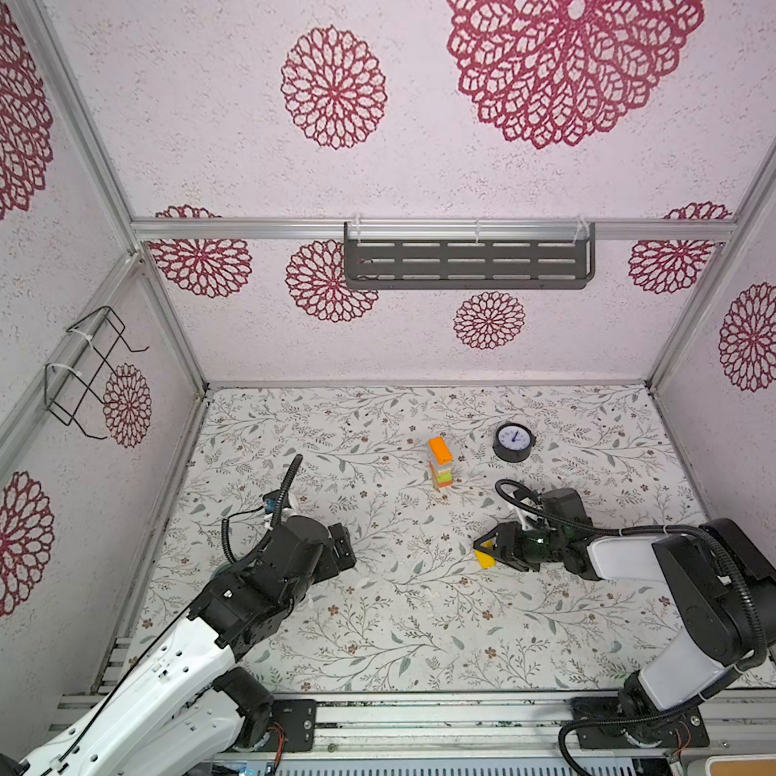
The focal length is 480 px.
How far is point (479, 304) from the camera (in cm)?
111.6
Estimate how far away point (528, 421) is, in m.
1.162
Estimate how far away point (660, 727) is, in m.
0.687
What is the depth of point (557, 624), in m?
0.858
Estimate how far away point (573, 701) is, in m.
0.774
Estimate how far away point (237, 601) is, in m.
0.536
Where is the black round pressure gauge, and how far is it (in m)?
(514, 441), 1.093 m
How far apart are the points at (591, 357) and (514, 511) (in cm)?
50.0
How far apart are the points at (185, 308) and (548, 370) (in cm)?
90.2
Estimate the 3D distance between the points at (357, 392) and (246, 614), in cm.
76.2
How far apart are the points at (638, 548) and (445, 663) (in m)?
0.397
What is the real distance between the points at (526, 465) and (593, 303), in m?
0.407
